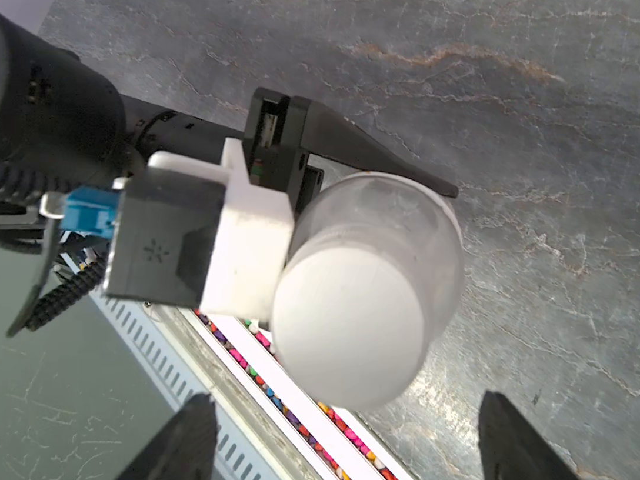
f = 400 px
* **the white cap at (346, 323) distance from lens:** 9.3cm.
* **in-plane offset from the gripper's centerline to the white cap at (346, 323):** 0.0cm right, 2.1cm up.
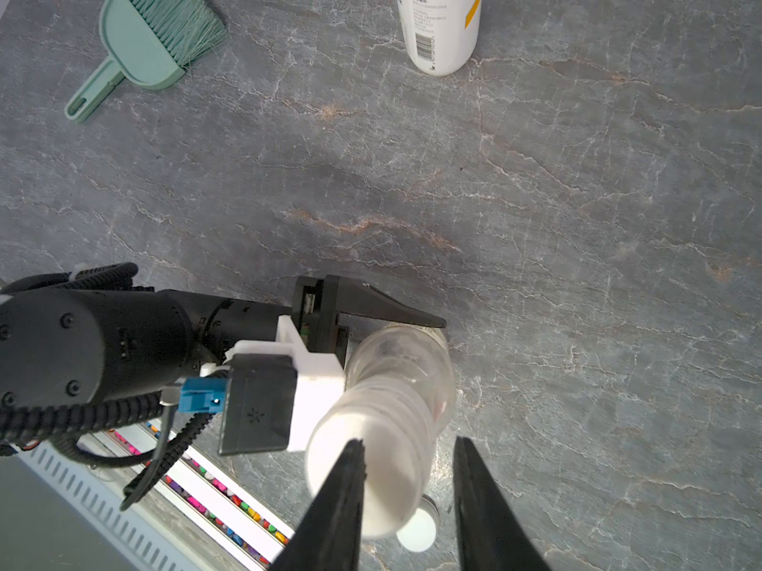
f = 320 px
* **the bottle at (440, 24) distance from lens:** 24.1cm.
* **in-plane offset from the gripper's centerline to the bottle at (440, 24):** 2.3cm right, 13.9cm up.
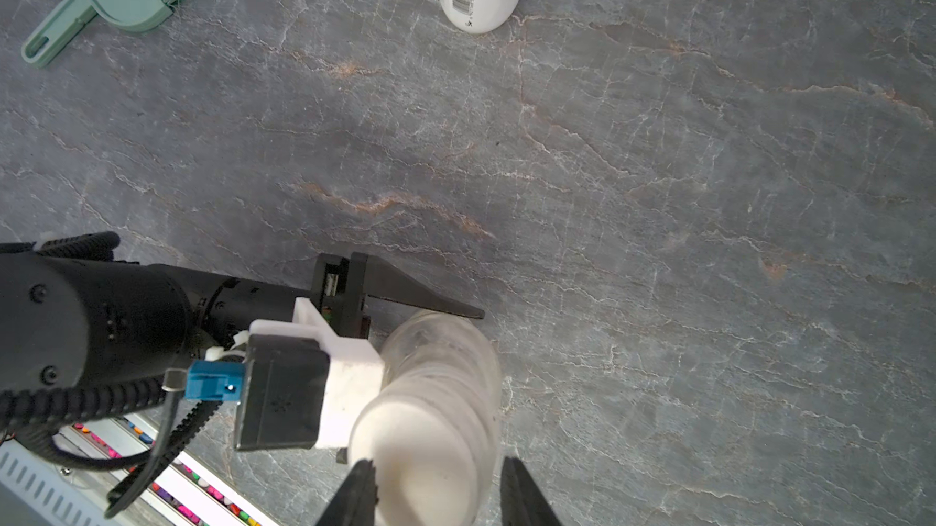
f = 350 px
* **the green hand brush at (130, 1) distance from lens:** 30.8cm.
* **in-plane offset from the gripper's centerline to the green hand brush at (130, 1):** 27.1cm left, 15.5cm up.
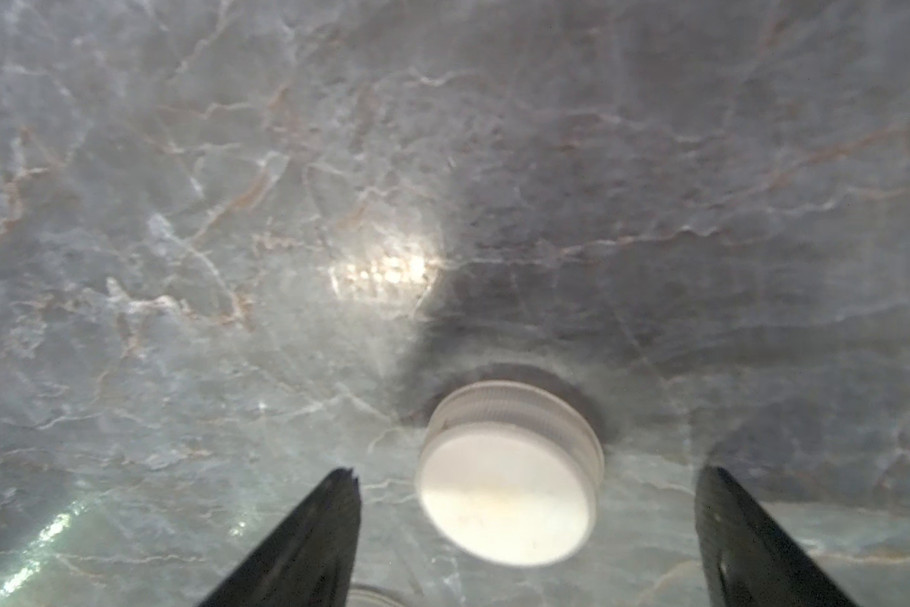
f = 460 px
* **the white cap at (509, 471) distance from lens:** 9.1cm.
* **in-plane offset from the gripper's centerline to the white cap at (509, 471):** 0.4cm left, 0.8cm up.
